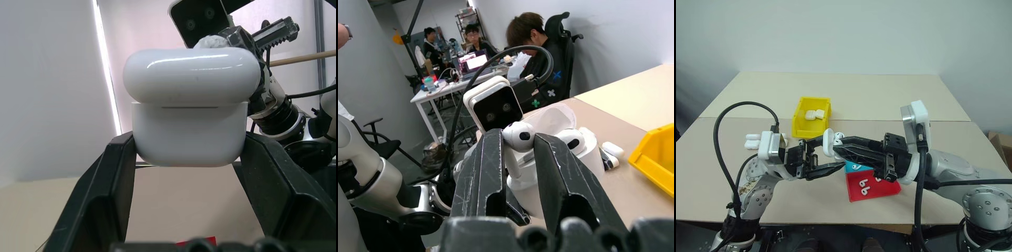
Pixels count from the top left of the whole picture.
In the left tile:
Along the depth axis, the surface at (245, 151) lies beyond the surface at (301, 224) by 1.2 inches.
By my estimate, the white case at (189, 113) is 3.4 inches from the camera.
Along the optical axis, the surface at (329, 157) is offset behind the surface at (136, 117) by 8.0 inches.
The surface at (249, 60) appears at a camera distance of 2.7 inches.
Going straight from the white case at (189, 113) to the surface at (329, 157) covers 12.2 inches.
